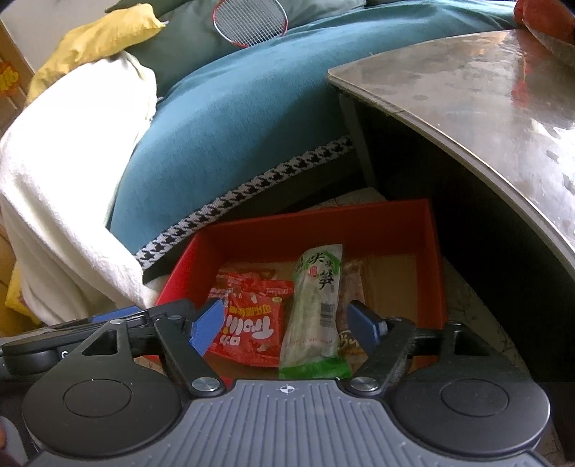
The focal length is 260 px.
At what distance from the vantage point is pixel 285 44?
448 millimetres

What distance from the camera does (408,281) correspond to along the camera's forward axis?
24.6 cm

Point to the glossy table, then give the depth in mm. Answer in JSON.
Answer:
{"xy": [484, 83], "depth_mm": 152}

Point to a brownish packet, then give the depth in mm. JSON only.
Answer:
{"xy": [350, 283], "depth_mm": 263}

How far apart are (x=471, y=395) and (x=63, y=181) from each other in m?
0.396

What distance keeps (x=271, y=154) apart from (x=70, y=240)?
26.6cm

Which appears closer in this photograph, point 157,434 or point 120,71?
point 157,434

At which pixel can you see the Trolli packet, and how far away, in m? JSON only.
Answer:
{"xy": [251, 319], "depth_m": 0.261}

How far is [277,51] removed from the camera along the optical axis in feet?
1.367

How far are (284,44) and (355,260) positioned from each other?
1.559 feet

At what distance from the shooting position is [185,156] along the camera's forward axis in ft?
0.933

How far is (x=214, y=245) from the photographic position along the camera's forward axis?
13.49 inches

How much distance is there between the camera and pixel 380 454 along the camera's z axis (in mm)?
35

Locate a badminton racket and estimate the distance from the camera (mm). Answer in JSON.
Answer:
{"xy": [249, 19], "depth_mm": 562}

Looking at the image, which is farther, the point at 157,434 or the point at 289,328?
the point at 289,328

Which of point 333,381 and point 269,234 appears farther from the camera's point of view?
point 269,234

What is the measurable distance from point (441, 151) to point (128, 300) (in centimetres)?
38.3

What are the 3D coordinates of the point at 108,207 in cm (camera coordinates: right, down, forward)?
(-25.8, -5.0, 32.5)

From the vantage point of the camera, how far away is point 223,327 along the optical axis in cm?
25.3

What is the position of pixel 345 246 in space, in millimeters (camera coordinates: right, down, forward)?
(64, 5, 288)

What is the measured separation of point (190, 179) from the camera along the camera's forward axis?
11.48 inches
